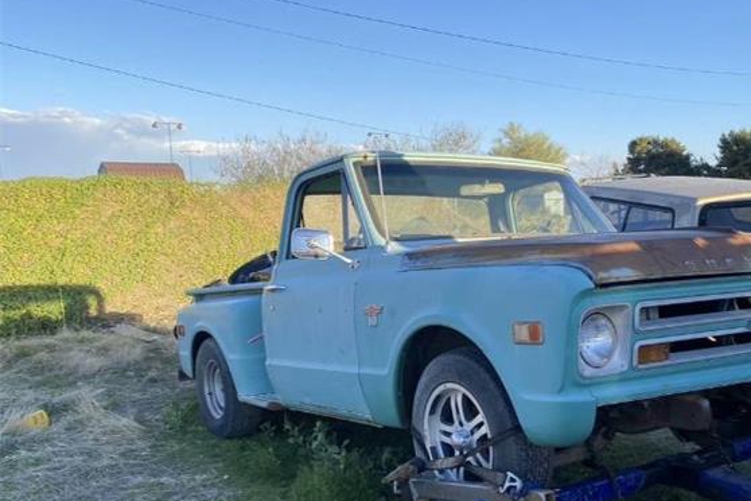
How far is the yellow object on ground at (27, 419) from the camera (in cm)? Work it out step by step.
Edges: (9, 424), (50, 421)
Actual span ≈ 37.0 cm
Apparent span = sqrt((50 - 9)^2 + (424 - 421)^2) = 41 px
Focal length ≈ 760 px
Distance from the camera = focal length * actual span / apparent span = 760 * 37.0 / 41 = 685.9 cm
